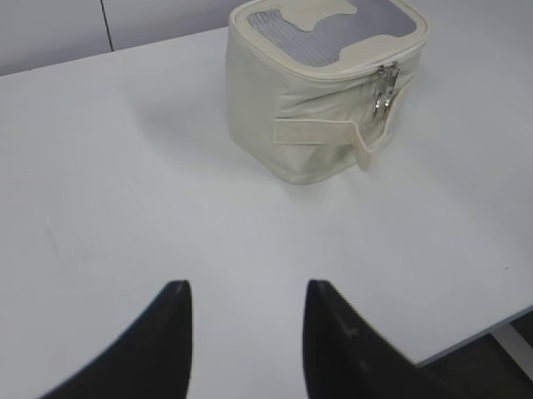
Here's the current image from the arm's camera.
Operator check: the zipper pulls at 385,96 left or right of TCP?

Relative to the gripper, the zipper pulls at 385,96 is on the right.

The zipper pulls at 385,96 — how far ahead of the fingertips along the approach axis? Answer in inches. A rough figure will do.

The axial distance from the jaws to the zipper pulls at 385,96 is 14 in.

